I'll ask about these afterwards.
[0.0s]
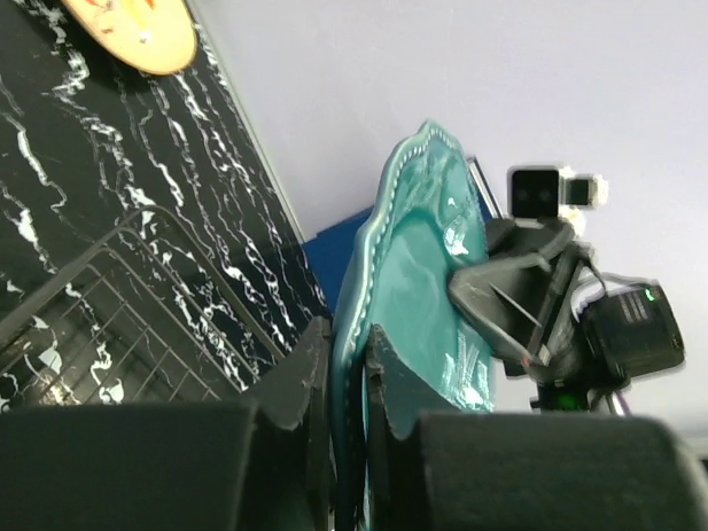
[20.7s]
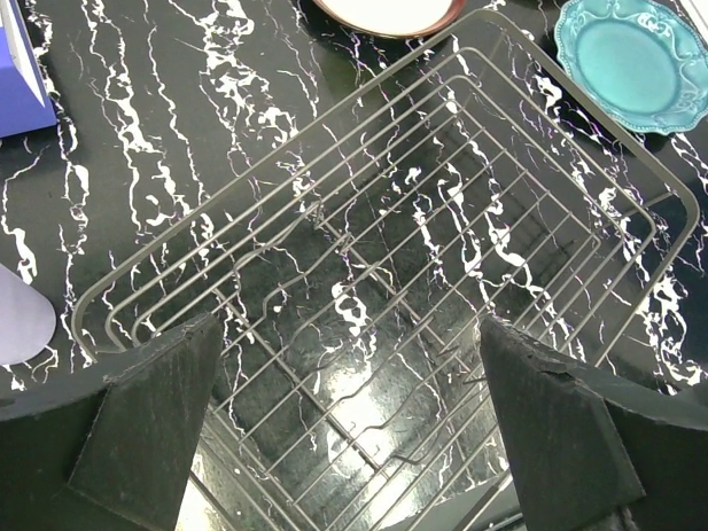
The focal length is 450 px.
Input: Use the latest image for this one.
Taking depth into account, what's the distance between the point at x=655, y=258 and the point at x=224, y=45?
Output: 19.8 inches
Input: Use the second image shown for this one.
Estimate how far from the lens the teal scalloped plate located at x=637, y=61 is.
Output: 21.1 inches
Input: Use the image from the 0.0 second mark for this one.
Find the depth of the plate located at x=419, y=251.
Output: 8.2 inches
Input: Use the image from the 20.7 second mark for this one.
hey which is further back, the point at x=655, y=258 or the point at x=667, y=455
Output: the point at x=655, y=258
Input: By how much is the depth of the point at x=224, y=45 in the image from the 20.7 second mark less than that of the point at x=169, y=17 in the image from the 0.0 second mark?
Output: 4.6 inches
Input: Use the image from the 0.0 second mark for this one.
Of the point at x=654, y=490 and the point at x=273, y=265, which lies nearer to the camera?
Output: the point at x=654, y=490
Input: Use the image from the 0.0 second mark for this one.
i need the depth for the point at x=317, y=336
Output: 4.8 inches
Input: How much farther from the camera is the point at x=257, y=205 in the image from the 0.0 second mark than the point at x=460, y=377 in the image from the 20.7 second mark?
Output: 10.4 inches
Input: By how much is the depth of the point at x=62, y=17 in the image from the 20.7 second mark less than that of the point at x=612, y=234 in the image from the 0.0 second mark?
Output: 9.4 inches
